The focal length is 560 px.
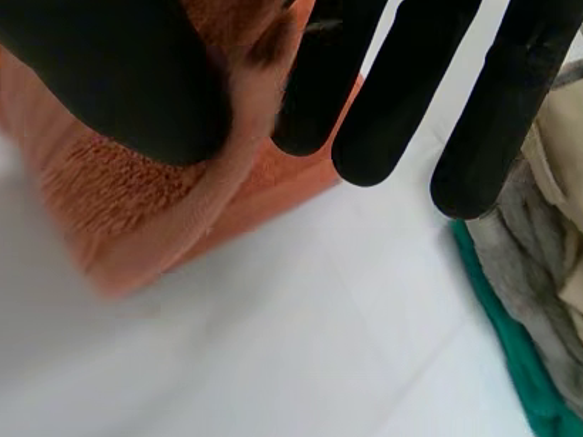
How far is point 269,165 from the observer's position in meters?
0.309

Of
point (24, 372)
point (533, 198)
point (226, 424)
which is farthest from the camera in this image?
point (533, 198)

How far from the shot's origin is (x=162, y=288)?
25.8cm

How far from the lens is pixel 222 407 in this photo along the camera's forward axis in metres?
0.262

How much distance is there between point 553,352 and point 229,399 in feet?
0.698

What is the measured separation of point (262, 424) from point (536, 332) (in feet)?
0.622

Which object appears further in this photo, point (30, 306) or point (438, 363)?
point (438, 363)

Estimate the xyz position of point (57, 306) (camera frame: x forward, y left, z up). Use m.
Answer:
(0.228, 0.095, -0.036)

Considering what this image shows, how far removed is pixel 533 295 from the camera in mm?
346

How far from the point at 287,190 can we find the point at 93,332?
0.426 ft

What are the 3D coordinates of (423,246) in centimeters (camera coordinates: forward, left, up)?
(37.8, -8.8, -1.9)

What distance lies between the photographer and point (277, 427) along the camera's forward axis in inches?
10.92

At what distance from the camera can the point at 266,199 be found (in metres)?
0.304

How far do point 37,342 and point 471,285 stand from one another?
0.289 metres

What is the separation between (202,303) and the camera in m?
0.268

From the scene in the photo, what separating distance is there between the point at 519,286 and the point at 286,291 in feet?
0.498

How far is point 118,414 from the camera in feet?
0.763

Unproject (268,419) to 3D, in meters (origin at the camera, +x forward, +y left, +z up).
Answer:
(0.275, 0.011, -0.097)

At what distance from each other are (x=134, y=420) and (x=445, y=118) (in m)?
0.316

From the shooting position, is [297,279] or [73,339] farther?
[297,279]

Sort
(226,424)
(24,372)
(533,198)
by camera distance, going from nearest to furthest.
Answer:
(24,372), (226,424), (533,198)

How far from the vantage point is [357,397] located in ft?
1.025

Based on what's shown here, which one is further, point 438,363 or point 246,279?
point 438,363
